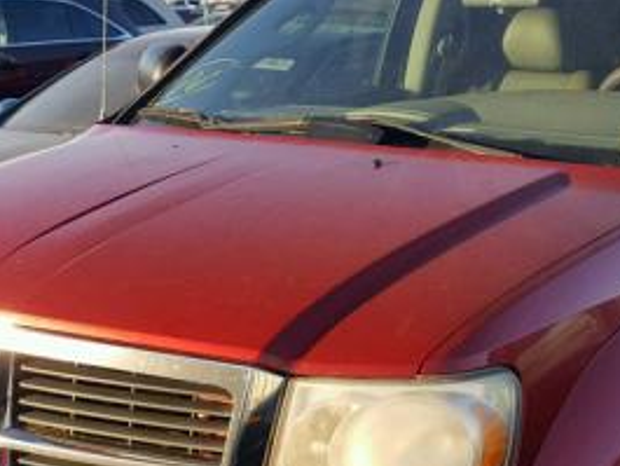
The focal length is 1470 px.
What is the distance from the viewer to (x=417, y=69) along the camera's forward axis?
148 inches

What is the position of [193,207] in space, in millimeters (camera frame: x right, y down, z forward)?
(-228, -49, 2938)

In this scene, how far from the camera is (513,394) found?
7.93 feet

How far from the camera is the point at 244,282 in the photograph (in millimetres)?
2580

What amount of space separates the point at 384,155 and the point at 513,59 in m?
0.58

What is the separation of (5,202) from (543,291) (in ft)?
3.79

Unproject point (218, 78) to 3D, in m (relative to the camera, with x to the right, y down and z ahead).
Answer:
(-0.24, -0.41, 3.99)

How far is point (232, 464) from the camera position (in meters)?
2.41

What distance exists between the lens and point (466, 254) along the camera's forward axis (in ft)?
8.68

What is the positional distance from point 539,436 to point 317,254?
0.53 metres

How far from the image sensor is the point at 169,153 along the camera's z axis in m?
3.38

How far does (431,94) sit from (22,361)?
1425 mm

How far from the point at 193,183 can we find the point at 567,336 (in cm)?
94

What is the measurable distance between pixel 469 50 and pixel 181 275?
4.52ft

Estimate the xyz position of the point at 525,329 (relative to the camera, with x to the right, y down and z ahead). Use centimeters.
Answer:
(36, 16, 246)

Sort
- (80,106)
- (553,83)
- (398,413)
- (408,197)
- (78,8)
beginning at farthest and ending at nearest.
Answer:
(78,8)
(80,106)
(553,83)
(408,197)
(398,413)

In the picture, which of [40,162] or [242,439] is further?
[40,162]

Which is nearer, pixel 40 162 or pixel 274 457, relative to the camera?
pixel 274 457

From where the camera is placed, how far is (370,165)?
3.17 meters

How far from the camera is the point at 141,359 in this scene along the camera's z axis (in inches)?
96.7

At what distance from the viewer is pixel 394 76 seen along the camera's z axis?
3774 mm

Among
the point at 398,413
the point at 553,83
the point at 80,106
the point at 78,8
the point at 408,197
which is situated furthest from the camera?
the point at 78,8

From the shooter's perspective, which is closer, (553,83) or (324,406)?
(324,406)
